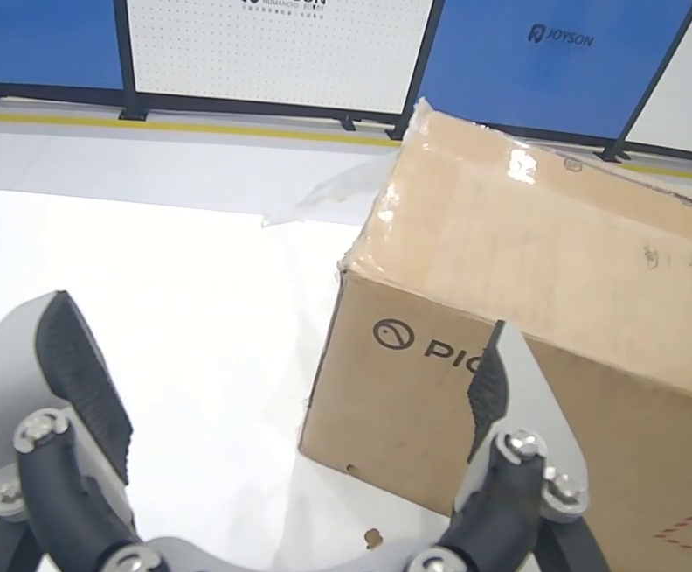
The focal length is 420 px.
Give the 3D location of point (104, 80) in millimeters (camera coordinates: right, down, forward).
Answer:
(-1172, -1012, 1895)

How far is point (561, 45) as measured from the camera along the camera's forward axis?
2.393 meters

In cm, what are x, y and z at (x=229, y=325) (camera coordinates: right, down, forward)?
(-10.2, 3.5, 35.9)

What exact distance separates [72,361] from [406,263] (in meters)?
0.134

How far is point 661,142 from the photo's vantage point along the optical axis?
2.920 metres

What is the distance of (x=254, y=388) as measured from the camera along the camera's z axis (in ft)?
1.039

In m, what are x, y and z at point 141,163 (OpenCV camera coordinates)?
(-0.893, -0.542, 1.735)

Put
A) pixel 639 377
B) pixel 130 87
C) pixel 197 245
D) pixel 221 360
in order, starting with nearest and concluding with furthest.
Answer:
pixel 639 377, pixel 221 360, pixel 197 245, pixel 130 87

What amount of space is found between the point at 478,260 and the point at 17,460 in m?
0.177

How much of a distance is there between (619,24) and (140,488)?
3.066 m

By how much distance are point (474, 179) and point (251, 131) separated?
2209 mm

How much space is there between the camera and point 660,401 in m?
0.181

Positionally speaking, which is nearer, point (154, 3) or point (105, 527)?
point (105, 527)

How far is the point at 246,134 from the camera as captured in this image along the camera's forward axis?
2.167 m

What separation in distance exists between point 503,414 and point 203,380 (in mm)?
262

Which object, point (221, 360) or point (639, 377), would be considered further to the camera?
point (221, 360)

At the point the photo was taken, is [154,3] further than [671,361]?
Yes

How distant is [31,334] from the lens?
0.256ft

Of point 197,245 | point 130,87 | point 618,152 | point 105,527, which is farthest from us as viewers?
point 618,152

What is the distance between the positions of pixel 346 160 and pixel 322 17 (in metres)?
0.695

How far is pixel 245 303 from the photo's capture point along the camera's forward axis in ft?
1.255

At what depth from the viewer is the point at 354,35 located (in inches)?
84.62

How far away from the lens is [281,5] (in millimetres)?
1973
